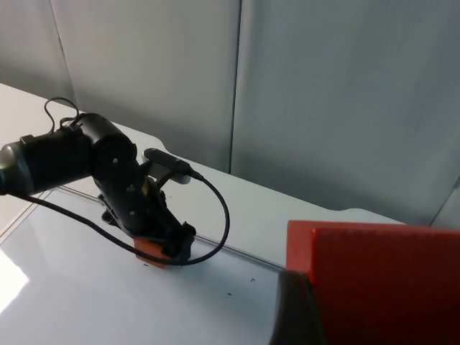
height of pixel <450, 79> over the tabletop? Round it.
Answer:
11 inches
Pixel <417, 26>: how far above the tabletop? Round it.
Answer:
14 inches
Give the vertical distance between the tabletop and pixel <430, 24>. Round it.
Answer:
14 inches
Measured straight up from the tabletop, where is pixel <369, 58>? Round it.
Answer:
11 inches
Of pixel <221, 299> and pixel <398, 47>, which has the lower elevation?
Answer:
pixel <221, 299>
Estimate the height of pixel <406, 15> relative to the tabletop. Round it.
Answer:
14 inches
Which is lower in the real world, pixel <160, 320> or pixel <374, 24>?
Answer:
pixel <160, 320>
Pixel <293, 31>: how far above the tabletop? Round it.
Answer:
12 inches
